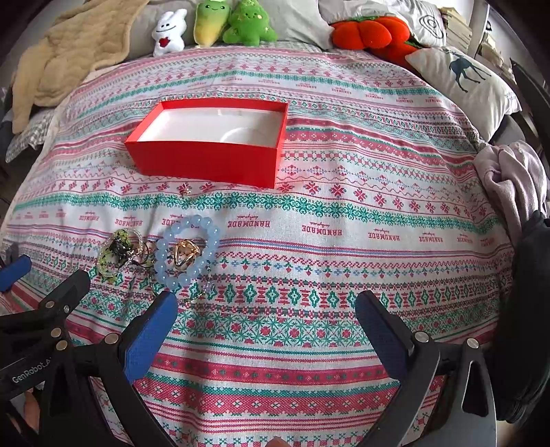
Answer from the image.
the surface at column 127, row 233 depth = 0.225 m
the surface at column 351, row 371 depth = 0.156 m
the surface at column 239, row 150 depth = 0.210 m
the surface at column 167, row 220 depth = 0.231 m
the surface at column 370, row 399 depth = 0.140 m
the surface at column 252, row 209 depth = 0.236 m
